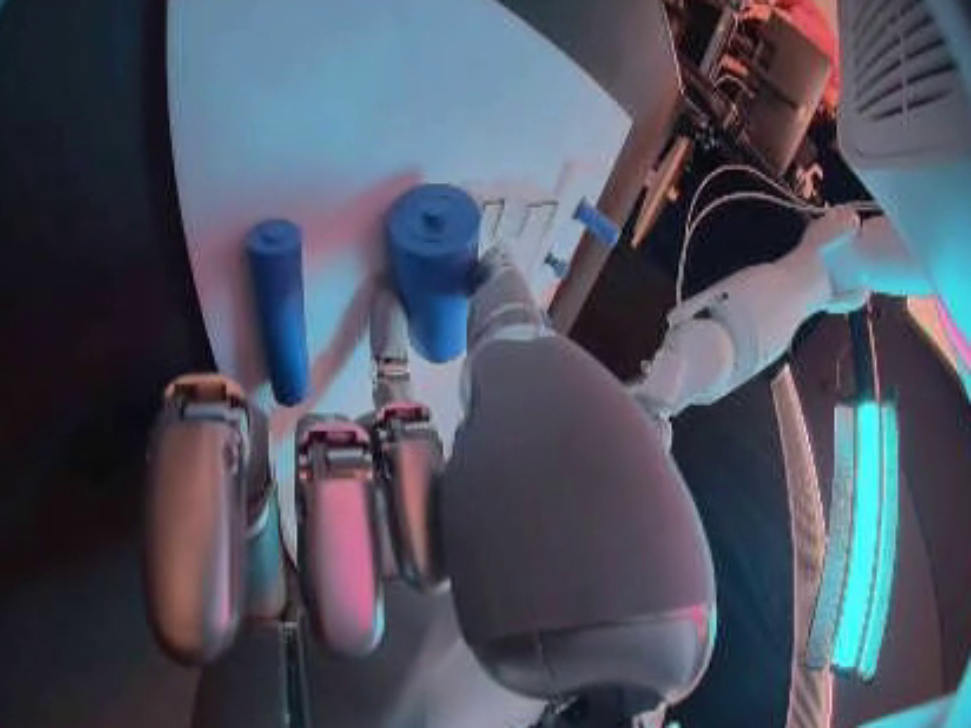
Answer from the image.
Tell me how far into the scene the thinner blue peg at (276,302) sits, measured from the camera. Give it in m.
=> 0.076
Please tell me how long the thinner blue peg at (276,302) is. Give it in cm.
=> 4.8
